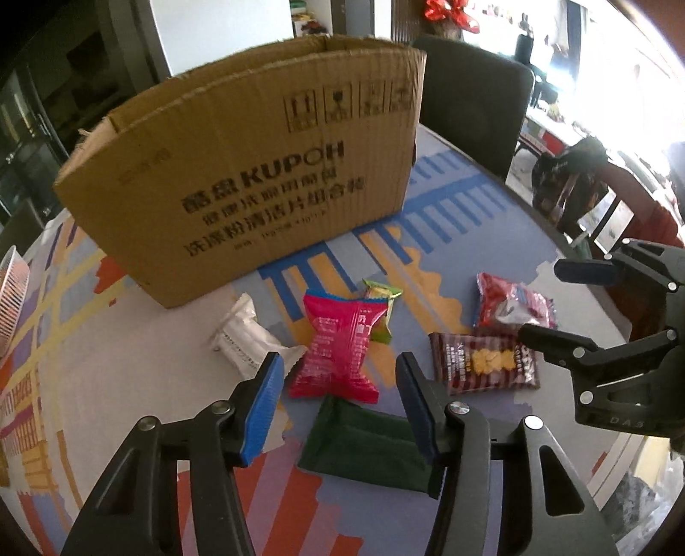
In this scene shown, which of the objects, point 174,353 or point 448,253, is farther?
point 448,253

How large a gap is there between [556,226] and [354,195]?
327 mm

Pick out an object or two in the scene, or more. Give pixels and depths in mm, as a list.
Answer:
- cardboard box (257, 171): 133 mm
- patterned tablecloth (450, 223): 229 mm

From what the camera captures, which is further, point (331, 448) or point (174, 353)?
point (174, 353)

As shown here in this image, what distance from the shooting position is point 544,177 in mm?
385

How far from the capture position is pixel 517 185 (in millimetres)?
1344

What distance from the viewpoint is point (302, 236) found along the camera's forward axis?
20.0 cm

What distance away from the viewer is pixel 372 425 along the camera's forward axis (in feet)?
0.471

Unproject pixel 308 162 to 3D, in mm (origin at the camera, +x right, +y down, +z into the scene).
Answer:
(-19, -77, 144)

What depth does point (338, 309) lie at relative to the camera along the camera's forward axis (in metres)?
0.165

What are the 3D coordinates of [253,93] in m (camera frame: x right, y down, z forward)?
(-0.041, -0.093, 0.093)

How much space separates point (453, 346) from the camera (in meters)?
0.163

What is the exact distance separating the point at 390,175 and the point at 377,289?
0.087 m

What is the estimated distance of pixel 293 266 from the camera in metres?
0.213

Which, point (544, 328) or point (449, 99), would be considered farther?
point (449, 99)

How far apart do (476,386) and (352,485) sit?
0.103 meters

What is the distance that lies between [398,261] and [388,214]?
0.161 ft

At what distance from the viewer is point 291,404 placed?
16.1 cm
